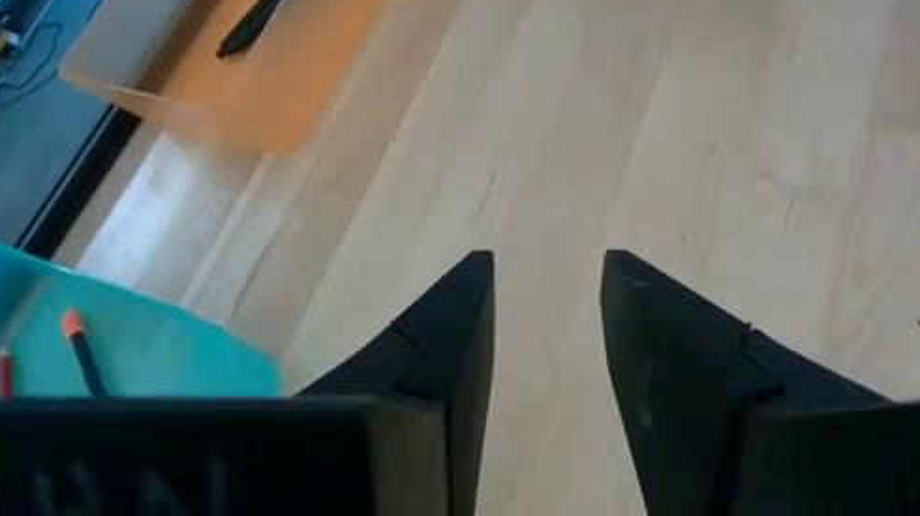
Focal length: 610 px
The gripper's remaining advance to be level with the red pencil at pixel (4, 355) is 23 centimeters.
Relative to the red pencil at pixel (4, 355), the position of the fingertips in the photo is higher.
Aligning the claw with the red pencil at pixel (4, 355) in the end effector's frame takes 33 centimeters to the left and 18 centimeters down.
